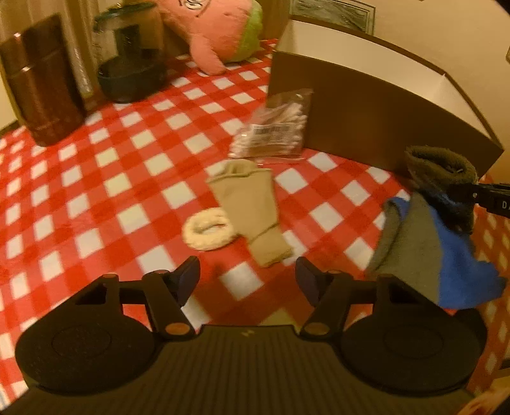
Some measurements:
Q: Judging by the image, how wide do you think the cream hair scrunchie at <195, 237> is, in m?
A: 0.044
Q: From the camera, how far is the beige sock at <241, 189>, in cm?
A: 21.3
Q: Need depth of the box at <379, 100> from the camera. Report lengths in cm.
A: 20.2
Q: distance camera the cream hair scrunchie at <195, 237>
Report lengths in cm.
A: 19.9
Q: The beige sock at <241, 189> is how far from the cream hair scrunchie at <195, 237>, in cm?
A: 5.8
